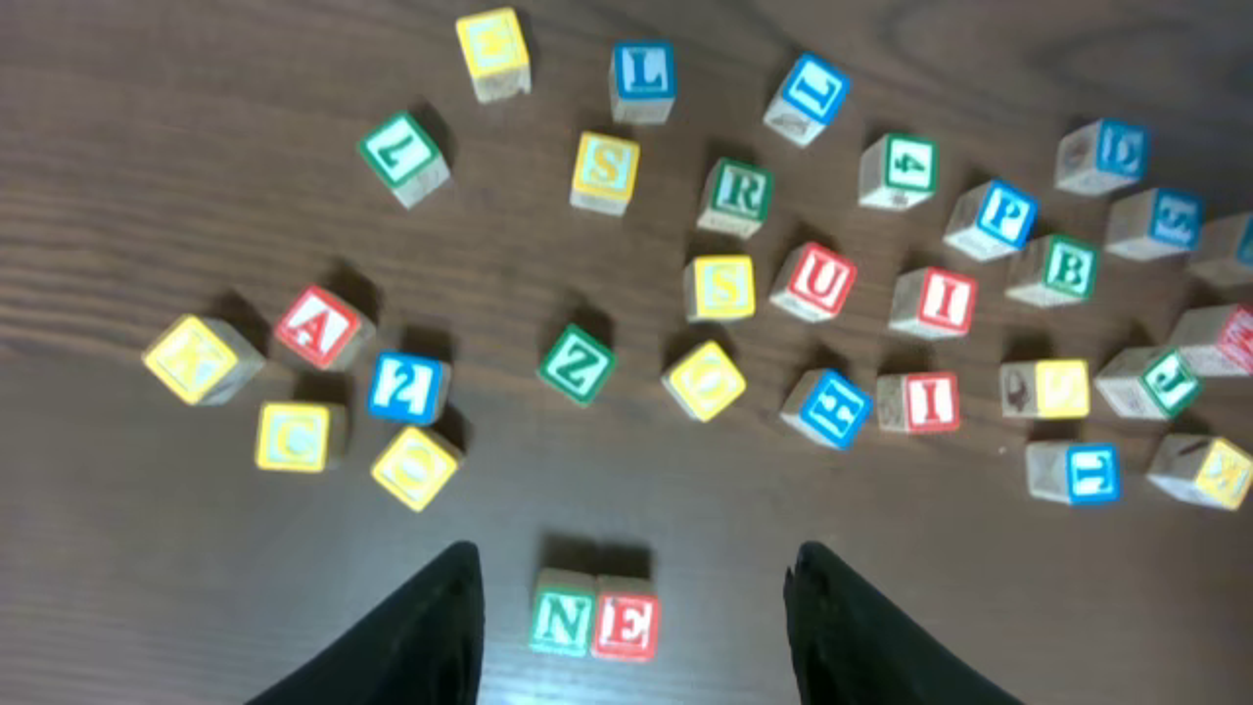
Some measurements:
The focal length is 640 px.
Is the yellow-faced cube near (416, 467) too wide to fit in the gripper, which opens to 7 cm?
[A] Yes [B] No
[B] No
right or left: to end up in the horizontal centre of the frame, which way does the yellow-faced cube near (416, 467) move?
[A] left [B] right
[B] right
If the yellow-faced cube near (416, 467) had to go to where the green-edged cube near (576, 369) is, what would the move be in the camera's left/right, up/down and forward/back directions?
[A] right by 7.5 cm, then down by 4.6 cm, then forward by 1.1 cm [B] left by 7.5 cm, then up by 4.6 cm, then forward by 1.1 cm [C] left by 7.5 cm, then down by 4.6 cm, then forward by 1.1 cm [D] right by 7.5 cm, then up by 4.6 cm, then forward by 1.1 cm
[D] right by 7.5 cm, then up by 4.6 cm, then forward by 1.1 cm
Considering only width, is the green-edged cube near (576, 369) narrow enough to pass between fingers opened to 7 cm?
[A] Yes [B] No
[A] Yes
